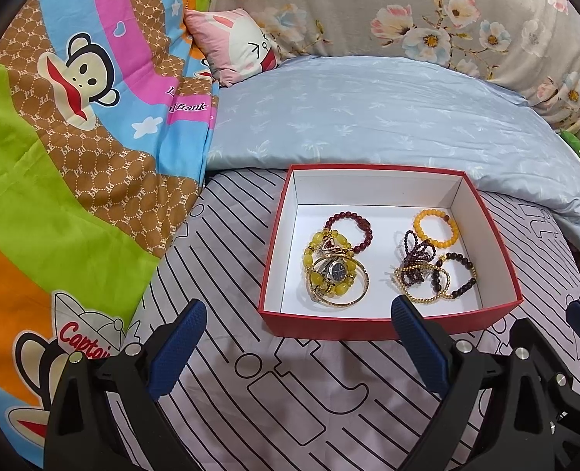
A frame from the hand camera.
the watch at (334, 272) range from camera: 232 mm
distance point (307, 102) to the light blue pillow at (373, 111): 149 mm
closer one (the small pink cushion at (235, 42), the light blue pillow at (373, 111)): the light blue pillow
